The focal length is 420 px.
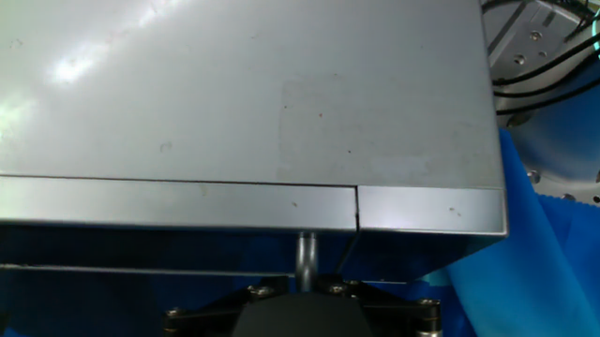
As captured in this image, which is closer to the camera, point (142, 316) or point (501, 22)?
point (142, 316)

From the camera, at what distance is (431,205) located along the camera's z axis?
0.216m

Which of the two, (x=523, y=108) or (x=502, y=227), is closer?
(x=502, y=227)

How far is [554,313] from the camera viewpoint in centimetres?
42.5

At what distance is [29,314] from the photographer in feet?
1.499

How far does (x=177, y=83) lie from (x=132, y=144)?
0.043 metres

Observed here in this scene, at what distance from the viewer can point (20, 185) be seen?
21.9 cm

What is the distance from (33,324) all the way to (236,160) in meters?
0.382

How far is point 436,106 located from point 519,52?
412mm

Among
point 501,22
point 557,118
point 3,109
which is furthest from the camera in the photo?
point 501,22

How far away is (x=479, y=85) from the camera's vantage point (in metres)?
0.240

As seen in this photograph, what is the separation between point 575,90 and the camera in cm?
39.6

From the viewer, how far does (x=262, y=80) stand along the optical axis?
9.46 inches

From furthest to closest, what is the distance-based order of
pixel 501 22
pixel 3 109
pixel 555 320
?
pixel 501 22 > pixel 555 320 > pixel 3 109

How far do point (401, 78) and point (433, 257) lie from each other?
12.0cm

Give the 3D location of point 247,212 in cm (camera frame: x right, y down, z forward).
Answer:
(-2.9, 1.9, 21.5)

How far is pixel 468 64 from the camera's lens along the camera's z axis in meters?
0.245

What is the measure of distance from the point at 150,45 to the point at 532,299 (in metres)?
0.423

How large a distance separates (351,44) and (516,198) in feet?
1.024

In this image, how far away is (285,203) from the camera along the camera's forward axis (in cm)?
21.7

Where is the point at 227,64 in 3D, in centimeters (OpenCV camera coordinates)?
(-4.4, -6.4, 24.4)

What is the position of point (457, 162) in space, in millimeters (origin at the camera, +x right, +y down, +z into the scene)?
(81, -6, 224)

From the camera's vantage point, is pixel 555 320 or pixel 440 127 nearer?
pixel 440 127
